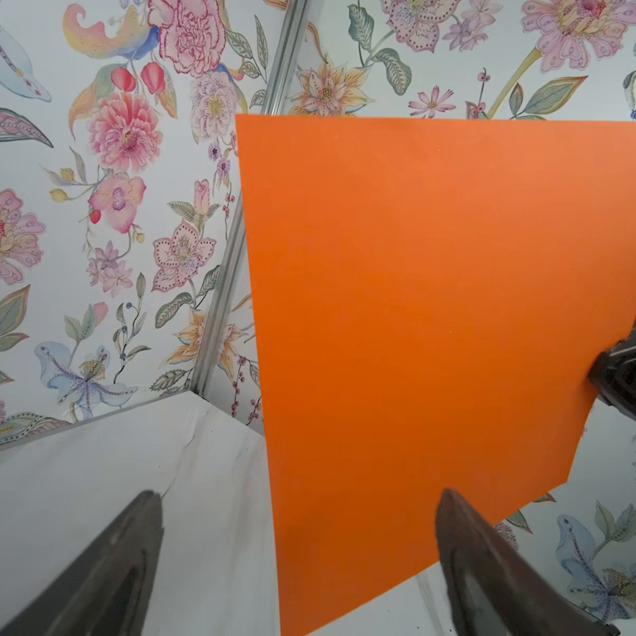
Prompt: Shift needed to aim at the orange paper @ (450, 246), excluding any forward motion?
Response: 5.7 centimeters to the right and 4.9 centimeters up should do it.

Prompt: From this vantage point, how far off is the orange paper?
Response: It's roughly 12.9 centimeters from the lens.

